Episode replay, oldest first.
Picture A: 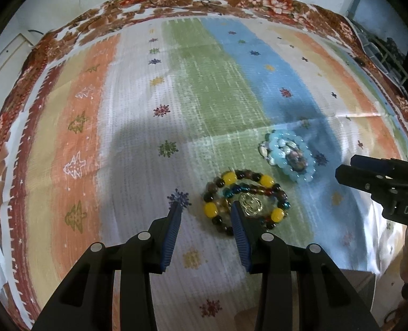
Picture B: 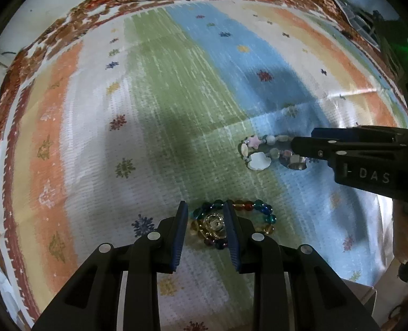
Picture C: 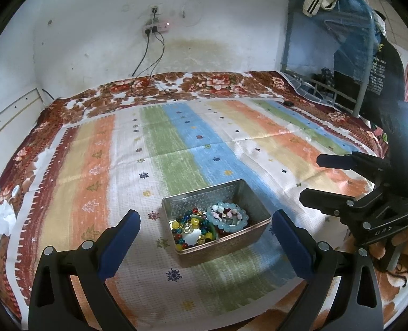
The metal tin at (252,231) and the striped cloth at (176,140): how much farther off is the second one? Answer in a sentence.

The striped cloth at (176,140) sits deeper in the scene than the metal tin at (252,231), by 28.2 cm.

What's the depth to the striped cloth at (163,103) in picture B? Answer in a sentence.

Relative to the camera, the striped cloth at (163,103) in picture B sits at a depth of 16.6 cm.

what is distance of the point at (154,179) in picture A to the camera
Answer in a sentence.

The distance from the camera to the point at (154,179) in picture A is 16.2 cm.

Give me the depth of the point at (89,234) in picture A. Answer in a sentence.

The camera sees the point at (89,234) in picture A at a depth of 13.3 cm.

